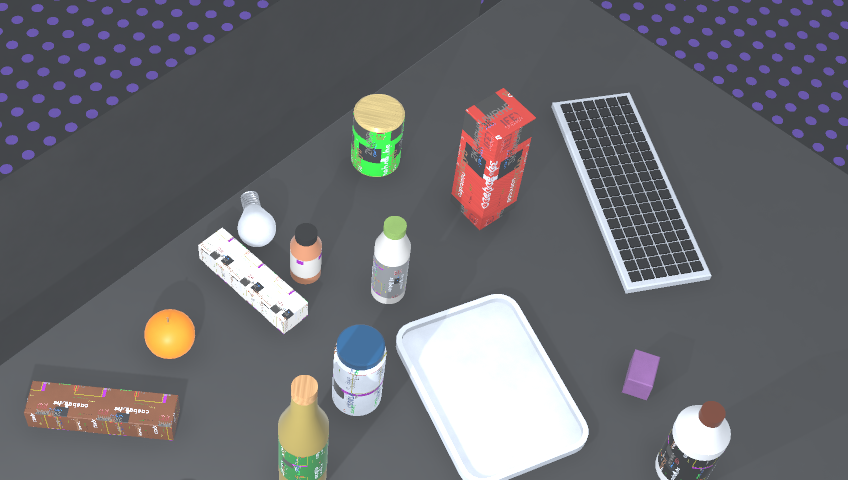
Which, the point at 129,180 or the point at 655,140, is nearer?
the point at 129,180

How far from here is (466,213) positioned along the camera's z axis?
1.87 metres

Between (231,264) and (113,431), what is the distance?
0.916 ft

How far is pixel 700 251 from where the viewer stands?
6.110ft

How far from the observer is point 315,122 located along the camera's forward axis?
219.3 cm

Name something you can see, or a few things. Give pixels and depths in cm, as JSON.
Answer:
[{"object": "box", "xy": [491, 157], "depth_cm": 173.7}, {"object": "can", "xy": [377, 135], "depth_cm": 182.5}]

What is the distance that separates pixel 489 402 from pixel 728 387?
13.11 inches

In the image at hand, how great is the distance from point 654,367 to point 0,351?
0.95 meters

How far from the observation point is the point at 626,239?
186.2 centimetres

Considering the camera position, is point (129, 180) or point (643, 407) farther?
point (129, 180)

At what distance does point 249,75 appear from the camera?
194.3cm

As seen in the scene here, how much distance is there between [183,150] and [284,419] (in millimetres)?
599

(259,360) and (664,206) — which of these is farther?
(664,206)

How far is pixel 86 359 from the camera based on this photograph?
5.534ft

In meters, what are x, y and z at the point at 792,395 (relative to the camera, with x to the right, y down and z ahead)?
(0.504, 0.213, 1.748)

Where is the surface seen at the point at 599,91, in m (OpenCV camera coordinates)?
(0.281, -0.238, 2.049)

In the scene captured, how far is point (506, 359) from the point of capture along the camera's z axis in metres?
1.74

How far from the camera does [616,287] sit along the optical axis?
1828mm
